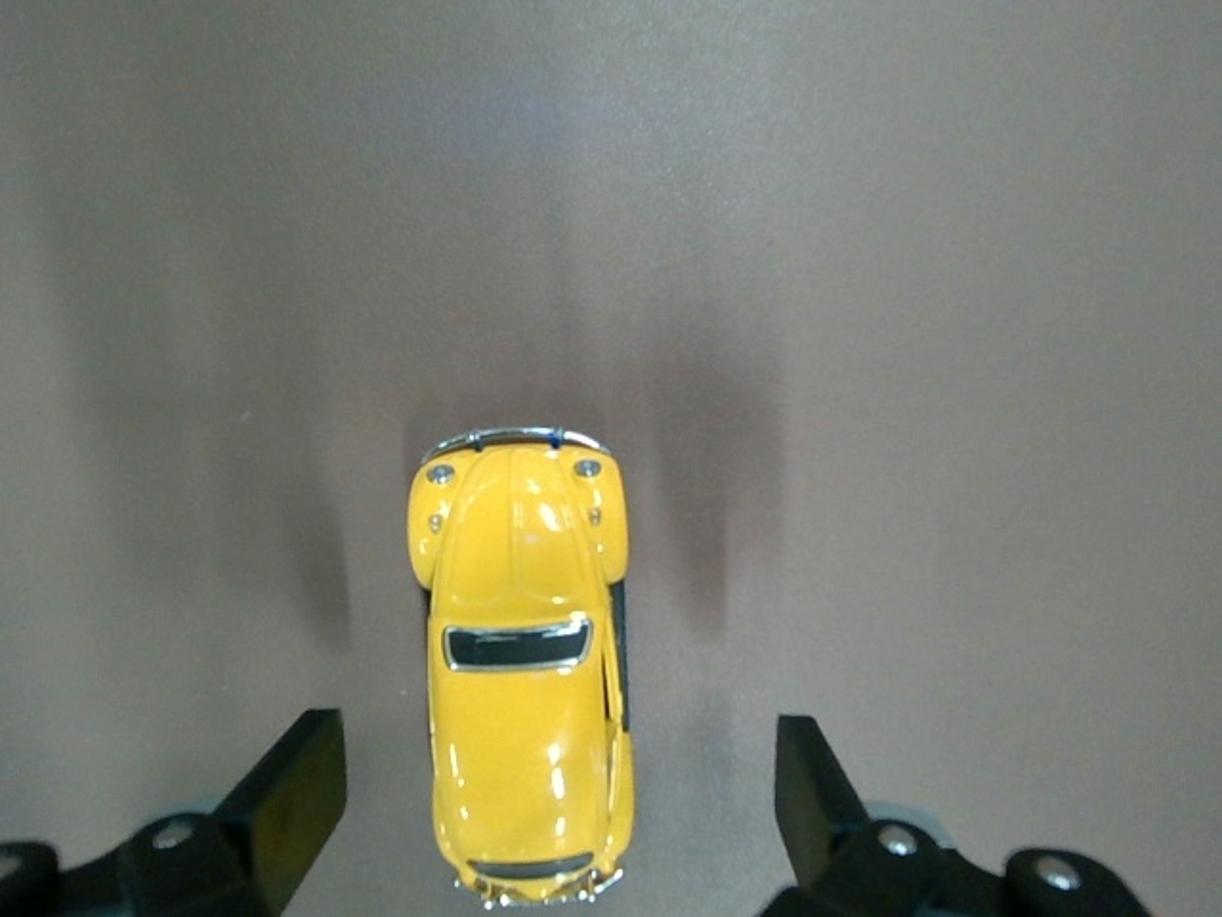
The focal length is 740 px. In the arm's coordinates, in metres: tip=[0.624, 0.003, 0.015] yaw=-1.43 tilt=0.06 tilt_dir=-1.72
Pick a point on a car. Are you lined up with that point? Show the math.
Car: pixel (522, 671)
Where the gripper would land: (567, 730)
Offset right in the image: about -0.008 m
Offset up in the image: about 0.022 m
Image right, in the arm's axes = (cos(yaw), sin(yaw)) = (cos(-1.43), sin(-1.43)) = (0.140, -0.990)
Image up, in the arm's axes = (-sin(yaw), cos(yaw)) = (0.990, 0.140)
Move = offset right * image right + offset up * image up = -0.008 * (0.140, -0.990) + 0.022 * (0.990, 0.140) = (0.021, 0.011) m
New position = tip + move = (0.624, 0.003) + (0.021, 0.011) = (0.645, 0.014) m
Length of the move = sqrt(0.021^2 + 0.011^2) = 0.024 m
Lined up (within 0.02 m)? 0.024 >= 0.02, so no
